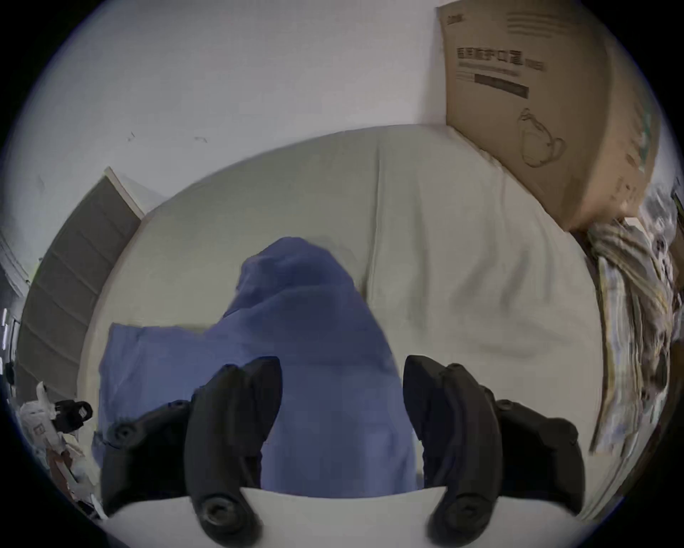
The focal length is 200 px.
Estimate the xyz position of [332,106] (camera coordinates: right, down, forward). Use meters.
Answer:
(-0.033, -0.553, 0.518)

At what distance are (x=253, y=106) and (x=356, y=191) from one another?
1.779ft

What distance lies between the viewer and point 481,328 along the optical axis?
0.174 m

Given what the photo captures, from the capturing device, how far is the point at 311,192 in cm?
36.2

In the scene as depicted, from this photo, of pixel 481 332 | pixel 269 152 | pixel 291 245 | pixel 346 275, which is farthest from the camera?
pixel 269 152

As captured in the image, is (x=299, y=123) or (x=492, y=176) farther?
(x=299, y=123)

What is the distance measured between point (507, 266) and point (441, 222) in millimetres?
111

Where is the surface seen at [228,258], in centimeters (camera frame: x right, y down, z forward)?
(-18.6, -2.5, 29.9)

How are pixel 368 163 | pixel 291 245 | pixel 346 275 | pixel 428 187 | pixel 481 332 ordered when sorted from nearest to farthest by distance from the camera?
1. pixel 481 332
2. pixel 346 275
3. pixel 291 245
4. pixel 428 187
5. pixel 368 163

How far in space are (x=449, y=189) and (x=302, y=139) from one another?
0.538 metres

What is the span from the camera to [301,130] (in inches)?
22.80

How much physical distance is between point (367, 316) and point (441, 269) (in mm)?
104

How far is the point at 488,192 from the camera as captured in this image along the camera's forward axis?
28.9cm

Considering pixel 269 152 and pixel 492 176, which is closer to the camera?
pixel 492 176

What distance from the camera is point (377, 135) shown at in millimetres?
505

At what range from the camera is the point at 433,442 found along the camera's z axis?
0.191ft

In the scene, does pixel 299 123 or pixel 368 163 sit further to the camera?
pixel 299 123

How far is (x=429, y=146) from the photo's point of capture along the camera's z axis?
419 mm

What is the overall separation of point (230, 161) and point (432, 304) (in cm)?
82.0

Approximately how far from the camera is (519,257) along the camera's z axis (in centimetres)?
20.8

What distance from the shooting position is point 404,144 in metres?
0.439

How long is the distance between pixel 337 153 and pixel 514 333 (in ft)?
1.681

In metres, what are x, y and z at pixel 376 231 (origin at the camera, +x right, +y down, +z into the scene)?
(0.048, -0.060, 0.273)
